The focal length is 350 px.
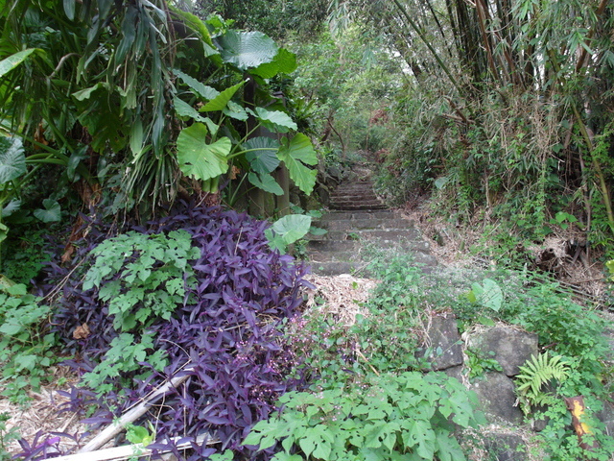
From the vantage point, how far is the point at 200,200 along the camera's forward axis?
2307 millimetres

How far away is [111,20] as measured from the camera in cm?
191

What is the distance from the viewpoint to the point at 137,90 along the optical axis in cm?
206

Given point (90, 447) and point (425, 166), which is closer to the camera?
point (90, 447)

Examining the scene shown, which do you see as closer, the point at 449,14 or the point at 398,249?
the point at 398,249

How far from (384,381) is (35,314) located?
192 cm

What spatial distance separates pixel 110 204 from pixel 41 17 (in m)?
1.20

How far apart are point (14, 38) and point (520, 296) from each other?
3.42m

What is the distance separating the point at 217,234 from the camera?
84.4 inches

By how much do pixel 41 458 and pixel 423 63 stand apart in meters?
4.64

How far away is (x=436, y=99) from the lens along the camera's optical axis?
3855 mm

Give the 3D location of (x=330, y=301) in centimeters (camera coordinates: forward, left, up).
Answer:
(225, -15, -45)

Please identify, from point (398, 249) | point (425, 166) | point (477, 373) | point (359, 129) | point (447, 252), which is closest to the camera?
point (477, 373)

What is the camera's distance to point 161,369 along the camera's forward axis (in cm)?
176

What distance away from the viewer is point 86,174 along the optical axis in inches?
94.0

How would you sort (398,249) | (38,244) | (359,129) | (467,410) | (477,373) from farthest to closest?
1. (359,129)
2. (398,249)
3. (38,244)
4. (477,373)
5. (467,410)

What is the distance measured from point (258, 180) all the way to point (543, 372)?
2166 millimetres

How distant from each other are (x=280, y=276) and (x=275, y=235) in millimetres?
262

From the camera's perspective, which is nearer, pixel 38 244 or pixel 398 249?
pixel 38 244

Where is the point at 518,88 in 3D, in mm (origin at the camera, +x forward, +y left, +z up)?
(3166, -1903, 1273)

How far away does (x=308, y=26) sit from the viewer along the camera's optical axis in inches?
254

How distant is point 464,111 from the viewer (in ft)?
12.5

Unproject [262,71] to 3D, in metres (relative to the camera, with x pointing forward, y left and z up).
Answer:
(2.64, 0.33, 1.19)
